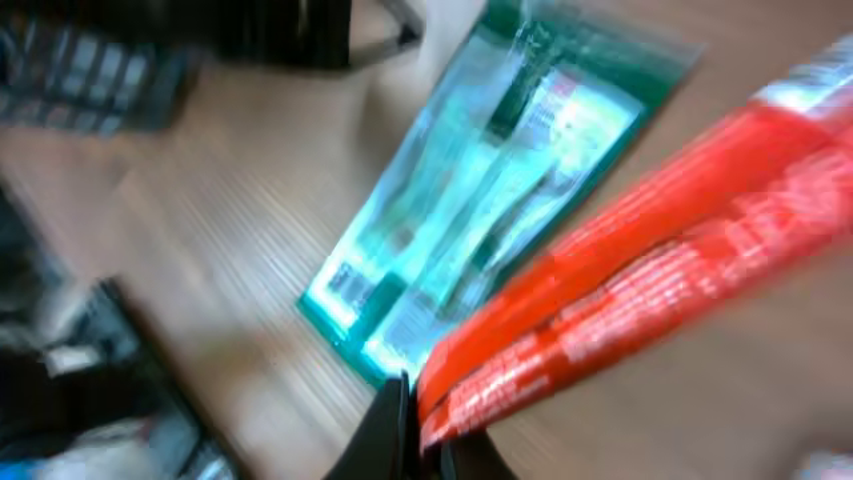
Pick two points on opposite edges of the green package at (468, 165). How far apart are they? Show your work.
True size ≈ 12.7 cm
Edges: (415, 123), (552, 231)
Size in the image = √((552 - 415)² + (231 - 123)²) = 174 px
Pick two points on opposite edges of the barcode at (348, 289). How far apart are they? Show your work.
True size ≈ 2.6 cm
Edges: (341, 299), (361, 274)
Size in the image = √((361 - 341)² + (299 - 274)²) = 32 px
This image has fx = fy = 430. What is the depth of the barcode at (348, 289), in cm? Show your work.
Depth = focal length × true size / size in the image = 430 × 2.6 / 32 = 34.9 cm
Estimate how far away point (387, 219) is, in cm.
32.0
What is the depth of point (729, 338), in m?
0.240
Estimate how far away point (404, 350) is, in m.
0.313
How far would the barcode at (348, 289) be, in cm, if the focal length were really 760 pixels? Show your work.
Depth = focal length × true size / size in the image = 760 × 2.6 / 32 = 61.8 cm
